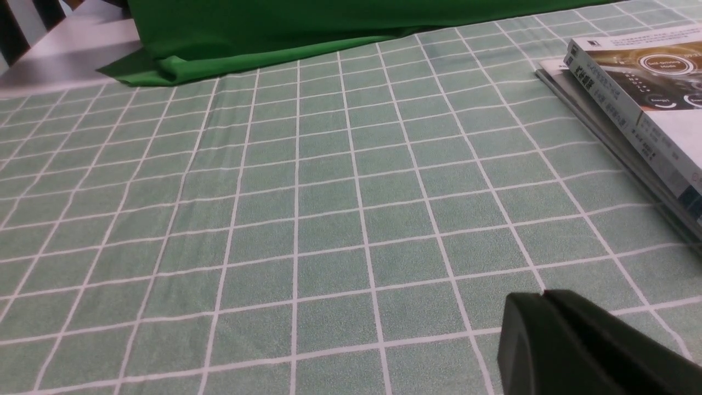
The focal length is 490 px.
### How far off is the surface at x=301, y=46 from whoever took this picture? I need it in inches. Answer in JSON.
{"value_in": 23.6}

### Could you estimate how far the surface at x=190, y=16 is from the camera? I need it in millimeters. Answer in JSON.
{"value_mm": 563}

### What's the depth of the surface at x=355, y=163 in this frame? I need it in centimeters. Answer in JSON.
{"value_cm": 41.2}

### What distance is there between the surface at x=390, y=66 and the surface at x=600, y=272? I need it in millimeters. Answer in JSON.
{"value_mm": 338}

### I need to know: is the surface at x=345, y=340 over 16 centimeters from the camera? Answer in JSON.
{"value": true}

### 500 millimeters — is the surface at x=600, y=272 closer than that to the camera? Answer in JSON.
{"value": true}

